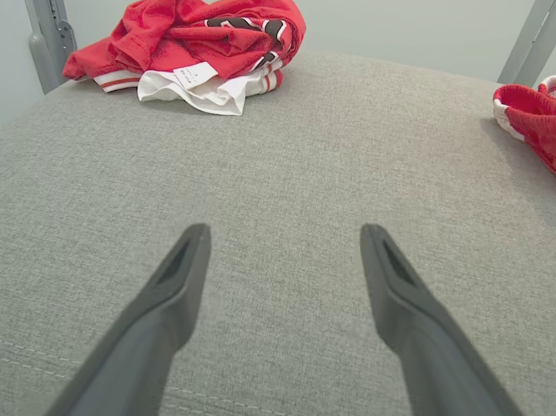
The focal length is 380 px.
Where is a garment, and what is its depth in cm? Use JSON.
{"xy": [240, 33], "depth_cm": 31.9}
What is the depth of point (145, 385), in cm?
6.7
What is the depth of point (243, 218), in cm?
24.7
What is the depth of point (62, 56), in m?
0.866
